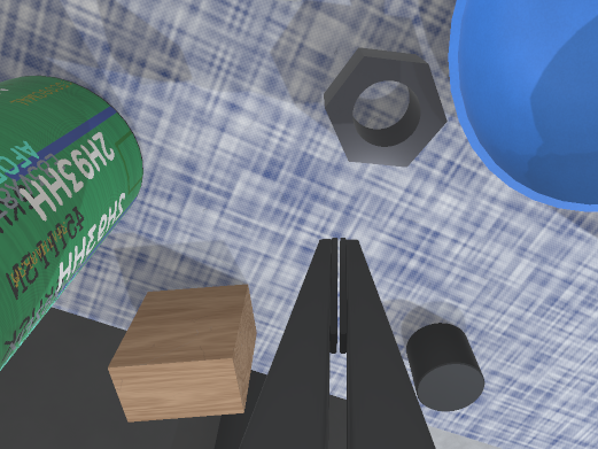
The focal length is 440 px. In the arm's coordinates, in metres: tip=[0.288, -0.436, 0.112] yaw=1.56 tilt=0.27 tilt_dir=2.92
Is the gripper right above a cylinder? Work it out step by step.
Cylinder: at (444, 368)
Where the gripper would land: (331, 171)
Error right in the picture ≈ 0.050 m
Error up in the picture ≈ -0.087 m
Picture right, in the arm's axes = (cos(yaw), sin(yaw)) = (cos(1.56), sin(1.56)) = (0.011, 1.000)
Picture up, in the arm's axes = (-sin(yaw), cos(yaw)) = (-1.000, 0.011)
Move = error right × picture right + error up × picture up = 0.050 × (0.011, 1.000) + (-0.087) × (-1.000, 0.011) = (0.088, 0.049) m
New position = tip + move = (0.288, -0.436) + (0.088, 0.049) = (0.376, -0.387) m
Distance to move = √(0.088² + 0.049²) = 0.101 m
Lined up (within 0.02 m)? 0.101 ≥ 0.02, so no
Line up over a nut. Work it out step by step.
Nut: at (394, 137)
Where the gripper would land: (331, 171)
Error right in the picture ≈ 0.024 m
Error up in the picture ≈ 0.019 m
Picture right, in the arm's axes = (cos(yaw), sin(yaw)) = (cos(1.56), sin(1.56)) = (0.011, 1.000)
Picture up, in the arm's axes = (-sin(yaw), cos(yaw)) = (-1.000, 0.011)
Move = error right × picture right + error up × picture up = 0.024 × (0.011, 1.000) + 0.019 × (-1.000, 0.011) = (-0.019, 0.024) m
New position = tip + move = (0.288, -0.436) + (-0.019, 0.024) = (0.269, -0.412) m
Distance to move = √((-0.019)² + 0.024²) = 0.031 m
Already lined up (within 0.02 m)? 0.031 ≥ 0.02, so no
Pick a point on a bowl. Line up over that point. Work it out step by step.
Bowl: at (583, 49)
Where the gripper would land: (331, 171)
Error right in the picture ≈ 0.094 m
Error up in the picture ≈ 0.050 m
Picture right, in the arm's axes = (cos(yaw), sin(yaw)) = (cos(1.56), sin(1.56)) = (0.011, 1.000)
Picture up, in the arm's axes = (-sin(yaw), cos(yaw)) = (-1.000, 0.011)
Move = error right × picture right + error up × picture up = 0.094 × (0.011, 1.000) + 0.050 × (-1.000, 0.011) = (-0.049, 0.095) m
New position = tip + move = (0.288, -0.436) + (-0.049, 0.095) = (0.239, -0.341) m
Distance to move = √((-0.049)² + 0.095²) = 0.107 m
Already lined up (within 0.02 m)? 0.107 ≥ 0.02, so no
